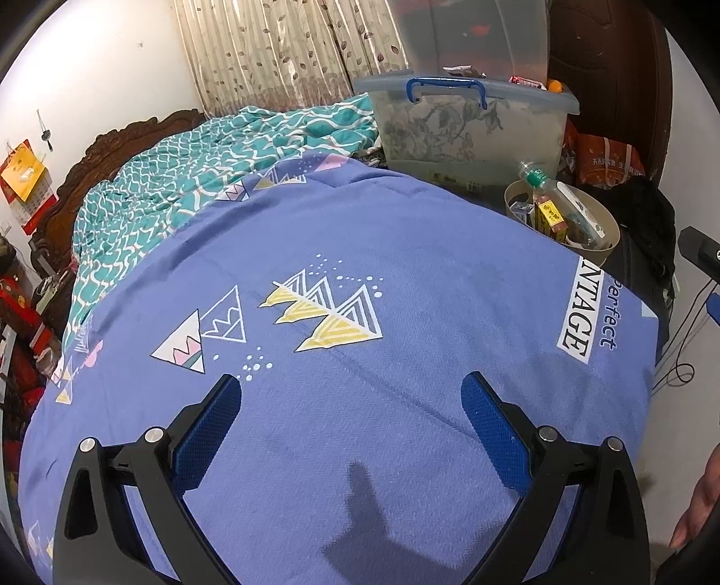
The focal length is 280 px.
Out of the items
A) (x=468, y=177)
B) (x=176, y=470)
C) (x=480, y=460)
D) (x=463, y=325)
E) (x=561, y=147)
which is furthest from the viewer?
(x=468, y=177)

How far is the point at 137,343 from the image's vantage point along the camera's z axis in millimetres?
305

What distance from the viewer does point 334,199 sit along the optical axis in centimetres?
41.9

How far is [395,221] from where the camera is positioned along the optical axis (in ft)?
1.127

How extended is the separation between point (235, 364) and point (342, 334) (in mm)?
110

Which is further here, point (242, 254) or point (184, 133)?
point (184, 133)

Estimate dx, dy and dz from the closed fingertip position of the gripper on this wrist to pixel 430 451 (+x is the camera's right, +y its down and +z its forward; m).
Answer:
(0.053, 0.066, 0.033)

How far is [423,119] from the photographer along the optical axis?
45.0 centimetres

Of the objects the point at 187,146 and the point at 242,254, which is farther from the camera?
the point at 187,146

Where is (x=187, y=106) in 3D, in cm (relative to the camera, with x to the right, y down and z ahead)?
(-137.3, -162.9, 155.4)

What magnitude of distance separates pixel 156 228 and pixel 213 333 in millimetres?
638

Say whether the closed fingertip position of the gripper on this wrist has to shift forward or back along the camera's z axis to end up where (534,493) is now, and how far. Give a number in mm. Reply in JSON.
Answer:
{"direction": "back", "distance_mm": 87}

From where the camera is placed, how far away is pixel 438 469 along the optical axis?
154mm

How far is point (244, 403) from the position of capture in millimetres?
216

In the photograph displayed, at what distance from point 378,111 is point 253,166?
38.3cm

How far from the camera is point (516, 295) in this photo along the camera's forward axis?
230 mm

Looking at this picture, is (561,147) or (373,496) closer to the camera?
(373,496)

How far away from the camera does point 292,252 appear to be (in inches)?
13.72

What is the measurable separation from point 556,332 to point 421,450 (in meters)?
0.155

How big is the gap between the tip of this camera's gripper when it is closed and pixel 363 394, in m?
0.081

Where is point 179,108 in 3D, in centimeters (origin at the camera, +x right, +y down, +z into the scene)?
(-142.4, -159.2, 150.5)

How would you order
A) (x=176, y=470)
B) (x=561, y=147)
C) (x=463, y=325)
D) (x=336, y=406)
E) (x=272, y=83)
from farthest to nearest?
1. (x=272, y=83)
2. (x=561, y=147)
3. (x=463, y=325)
4. (x=336, y=406)
5. (x=176, y=470)

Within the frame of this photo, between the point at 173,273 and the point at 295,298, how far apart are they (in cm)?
27.2

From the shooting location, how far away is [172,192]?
0.910m

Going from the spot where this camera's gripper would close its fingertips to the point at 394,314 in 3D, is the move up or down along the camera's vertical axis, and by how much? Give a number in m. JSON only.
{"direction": "up", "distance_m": 0.024}

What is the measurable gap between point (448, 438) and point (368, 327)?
118mm

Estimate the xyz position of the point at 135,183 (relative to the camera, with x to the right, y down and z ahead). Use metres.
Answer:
(-1.379, -0.757, 1.222)
